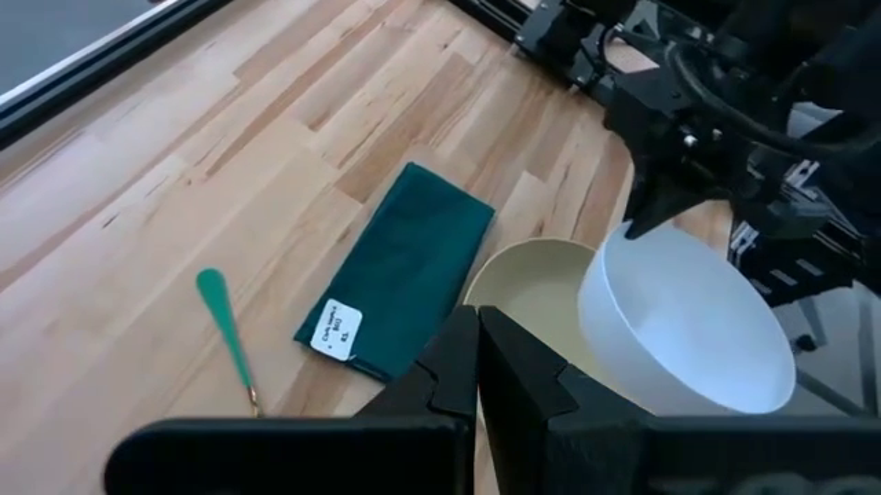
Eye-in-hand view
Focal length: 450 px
Ignoring left-right and up-down, how far ahead of the fingers along the gripper's axis is the white tag in inches? Digits only.

10.1

Estimate the straight-line distance from the gripper tips to the white bowl near (680,327). Measure in inches. Digits only.

12.5

Which way should I jog the tool to line it up with the white tag, left or right?

left

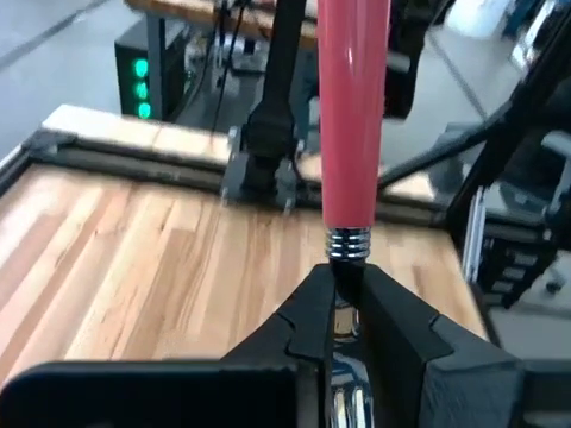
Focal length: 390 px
Estimate the straight-line distance from the gripper tips to the pink handle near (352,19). Measure in inches. Digits only.

2.6

